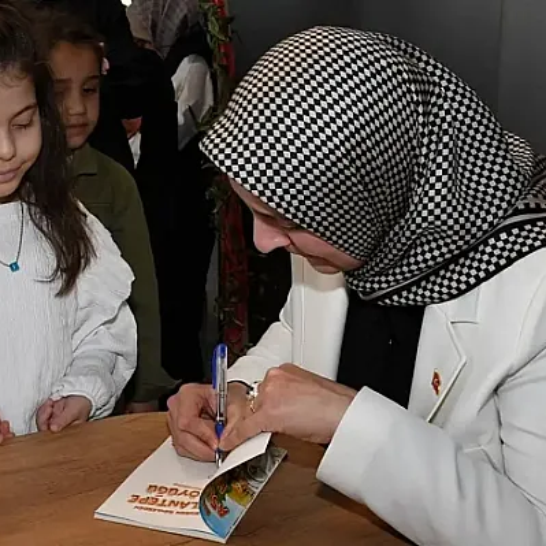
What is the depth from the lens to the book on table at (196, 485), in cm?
161.4
